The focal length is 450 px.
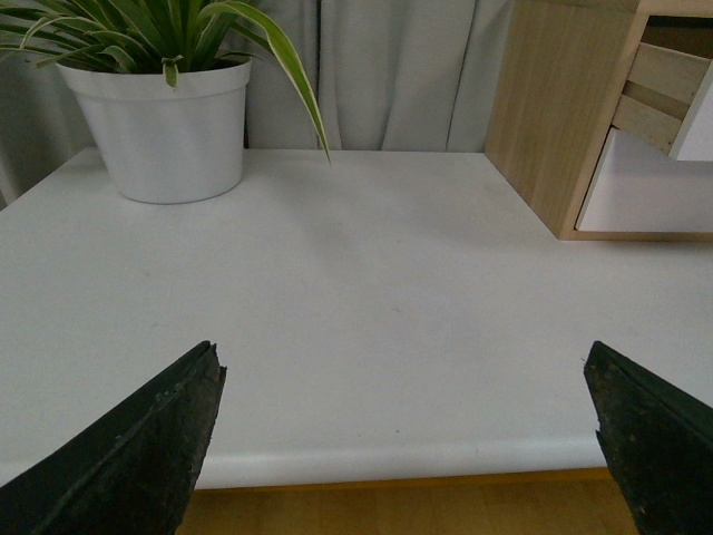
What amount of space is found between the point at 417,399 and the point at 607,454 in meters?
0.18

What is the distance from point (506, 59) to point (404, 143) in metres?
0.17

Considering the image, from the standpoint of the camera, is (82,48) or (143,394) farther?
(82,48)

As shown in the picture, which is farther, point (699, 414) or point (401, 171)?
point (401, 171)

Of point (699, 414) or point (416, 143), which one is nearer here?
point (699, 414)

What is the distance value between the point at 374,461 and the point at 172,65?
0.34 m

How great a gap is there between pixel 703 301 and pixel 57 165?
2.483 feet

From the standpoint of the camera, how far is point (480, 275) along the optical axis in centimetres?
39.0

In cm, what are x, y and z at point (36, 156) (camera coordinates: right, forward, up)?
(-41.0, 56.4, 15.0)

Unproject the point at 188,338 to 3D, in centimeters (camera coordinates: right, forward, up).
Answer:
(-11.6, 30.7, -4.5)

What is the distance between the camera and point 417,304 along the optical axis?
13.79 inches

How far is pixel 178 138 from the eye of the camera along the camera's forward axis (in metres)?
0.42

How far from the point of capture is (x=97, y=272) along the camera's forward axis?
1.202 feet

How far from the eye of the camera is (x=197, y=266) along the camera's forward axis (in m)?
0.38

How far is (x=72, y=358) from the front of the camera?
0.29 metres

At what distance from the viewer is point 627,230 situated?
440 mm

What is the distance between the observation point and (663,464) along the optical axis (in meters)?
0.08

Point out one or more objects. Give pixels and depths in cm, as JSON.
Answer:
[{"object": "box", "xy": [558, 100], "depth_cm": 44.0}]
